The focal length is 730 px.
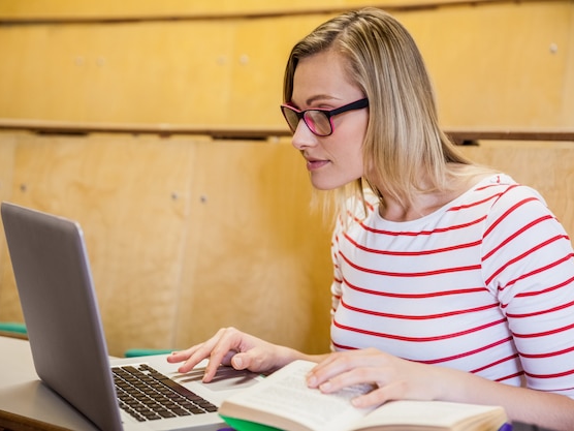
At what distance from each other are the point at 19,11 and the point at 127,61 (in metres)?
0.48

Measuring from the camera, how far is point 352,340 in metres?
1.15

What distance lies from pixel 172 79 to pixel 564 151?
1458mm

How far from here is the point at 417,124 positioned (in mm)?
1111

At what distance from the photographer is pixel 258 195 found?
5.70 feet

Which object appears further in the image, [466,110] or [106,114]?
[106,114]

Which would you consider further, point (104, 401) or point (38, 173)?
point (38, 173)

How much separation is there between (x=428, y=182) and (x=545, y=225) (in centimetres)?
23

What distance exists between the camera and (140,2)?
2.51m

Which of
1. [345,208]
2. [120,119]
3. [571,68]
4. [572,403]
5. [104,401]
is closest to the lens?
[104,401]

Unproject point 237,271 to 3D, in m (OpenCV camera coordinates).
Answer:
(-0.12, 0.13, 1.76)

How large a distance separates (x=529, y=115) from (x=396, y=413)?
1394 mm

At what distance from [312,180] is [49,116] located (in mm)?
1701

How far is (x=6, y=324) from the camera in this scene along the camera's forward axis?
165cm

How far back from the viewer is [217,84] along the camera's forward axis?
7.83 ft

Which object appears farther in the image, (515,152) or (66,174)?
(66,174)

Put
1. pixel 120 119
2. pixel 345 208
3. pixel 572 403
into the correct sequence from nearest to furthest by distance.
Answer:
1. pixel 572 403
2. pixel 345 208
3. pixel 120 119

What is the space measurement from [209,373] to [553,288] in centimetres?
45

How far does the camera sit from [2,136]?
2018mm

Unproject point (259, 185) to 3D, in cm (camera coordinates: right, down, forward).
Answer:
(-7, -7, 174)

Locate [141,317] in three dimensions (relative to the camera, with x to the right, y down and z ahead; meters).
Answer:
(-0.37, 0.26, 1.86)

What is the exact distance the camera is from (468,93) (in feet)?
6.44

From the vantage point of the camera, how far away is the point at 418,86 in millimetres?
1121
